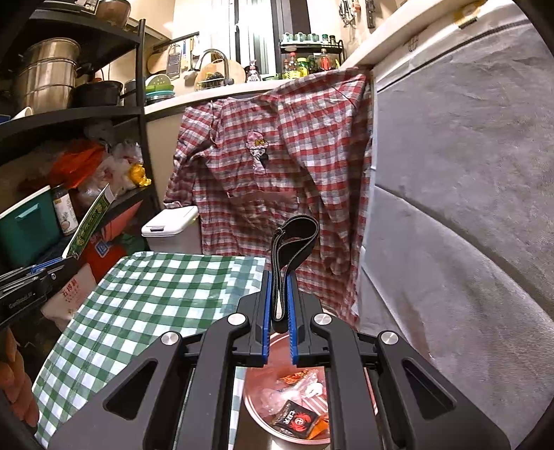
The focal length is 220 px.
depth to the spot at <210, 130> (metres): 0.76
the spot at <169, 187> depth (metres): 0.86
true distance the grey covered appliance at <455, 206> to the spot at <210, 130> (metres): 0.82
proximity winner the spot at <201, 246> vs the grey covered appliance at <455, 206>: grey covered appliance at <455, 206>
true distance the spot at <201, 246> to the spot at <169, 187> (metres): 0.30
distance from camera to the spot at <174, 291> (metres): 0.46
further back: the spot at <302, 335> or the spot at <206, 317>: spot at <206, 317>
